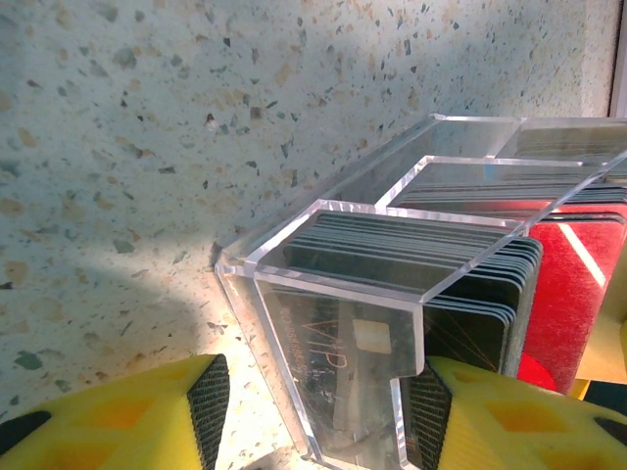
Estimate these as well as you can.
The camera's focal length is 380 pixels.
Question: If you measured from the camera, would the surface at column 325, row 70 or the surface at column 468, row 286 be closer?
Answer: Pretty sure it's the surface at column 468, row 286.

Question: please estimate depth for the surface at column 129, row 386
Answer: Roughly 0.072 m.

Question: Roughly how far is the surface at column 433, row 391 from the surface at column 172, row 225 in the actual scene?
Answer: I get 0.064 m.

